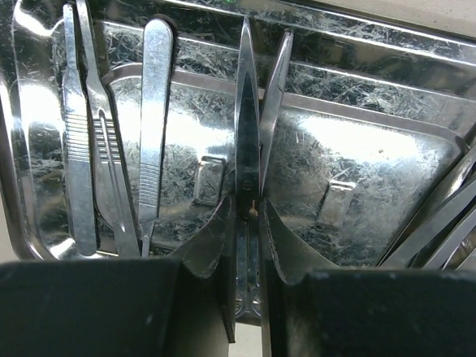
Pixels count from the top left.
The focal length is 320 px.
Prompt: How far in front of the tool tip does the thin silver instrument @ [158, 39] sit along the gripper's pointing direction, ignoring sideways offset?
Response: 31 millimetres

Prompt: Gripper needs to go left or right to reach the thin silver instrument @ [158, 39]?
Response: left

